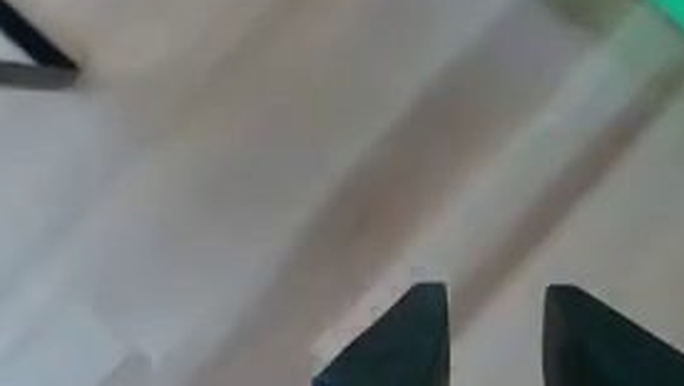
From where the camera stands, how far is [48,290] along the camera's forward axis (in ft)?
1.16

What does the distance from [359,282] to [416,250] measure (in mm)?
29

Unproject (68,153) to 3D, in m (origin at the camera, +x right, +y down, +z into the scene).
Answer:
(-0.113, -0.017, 0.351)

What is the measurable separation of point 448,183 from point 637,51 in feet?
0.36

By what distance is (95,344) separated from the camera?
1.161 feet

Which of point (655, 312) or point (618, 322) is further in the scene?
point (655, 312)

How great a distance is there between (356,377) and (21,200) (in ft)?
1.00

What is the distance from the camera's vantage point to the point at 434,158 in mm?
359

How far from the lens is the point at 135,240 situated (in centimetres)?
35.4

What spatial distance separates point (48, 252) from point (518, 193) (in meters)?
0.20

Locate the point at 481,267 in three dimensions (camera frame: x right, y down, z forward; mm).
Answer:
(64, 34, 361)

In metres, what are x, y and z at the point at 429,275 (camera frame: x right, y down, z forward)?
(0.040, 0.037, 0.360)

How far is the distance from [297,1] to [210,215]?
10.0cm

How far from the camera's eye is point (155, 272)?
35.4 cm

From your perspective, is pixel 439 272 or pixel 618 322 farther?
pixel 439 272

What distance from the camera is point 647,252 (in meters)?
0.36

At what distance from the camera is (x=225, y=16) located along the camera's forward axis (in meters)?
0.35

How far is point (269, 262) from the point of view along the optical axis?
1.169 feet

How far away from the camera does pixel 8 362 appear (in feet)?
1.16

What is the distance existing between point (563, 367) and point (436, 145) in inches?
10.71
